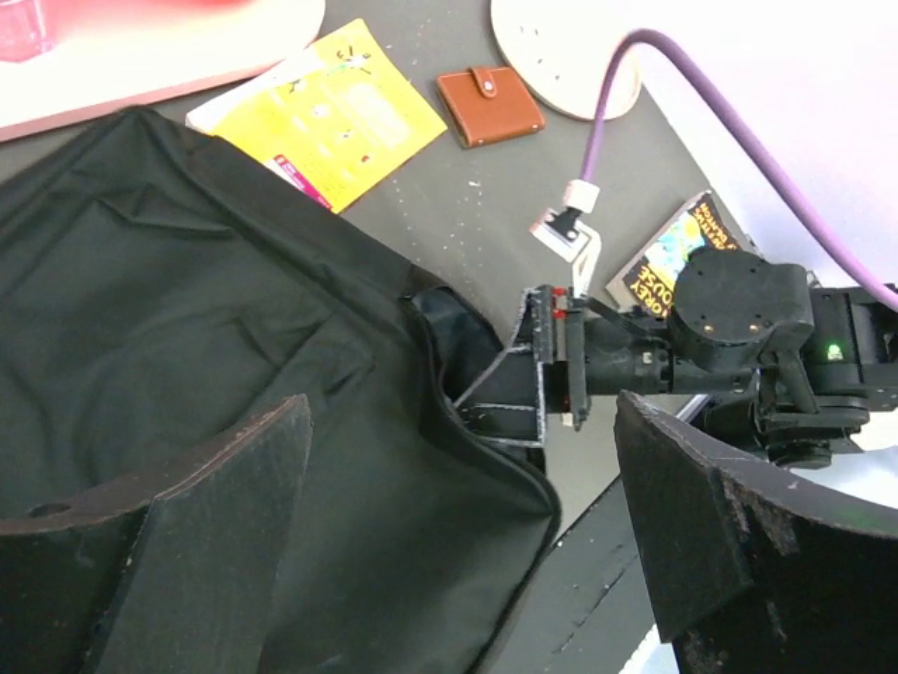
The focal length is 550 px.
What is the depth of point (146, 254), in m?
0.372
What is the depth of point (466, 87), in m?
0.558
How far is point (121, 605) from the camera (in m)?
0.069
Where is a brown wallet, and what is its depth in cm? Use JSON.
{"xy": [494, 108], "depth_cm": 56.6}
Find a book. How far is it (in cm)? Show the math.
Pixel: (331, 118)
Opposite edges: (273, 69), (367, 190)
Size in pixels = √((367 − 273)² + (190 − 69)²) = 153 px
Physical size ≈ 13.0 cm
Depth = focal length × physical size / size in pixels = 550 × 13.0 / 153 = 46.7 cm
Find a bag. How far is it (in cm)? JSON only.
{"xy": [183, 294], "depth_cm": 37.8}
